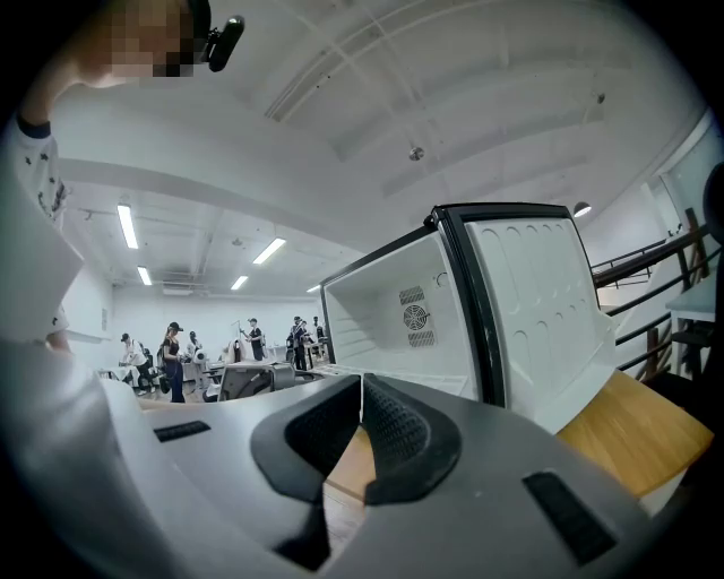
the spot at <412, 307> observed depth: 21.7 inches.
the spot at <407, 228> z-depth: 152.4 inches.
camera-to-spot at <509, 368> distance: 7.6 inches.
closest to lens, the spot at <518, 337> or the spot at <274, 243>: The spot at <518, 337>.
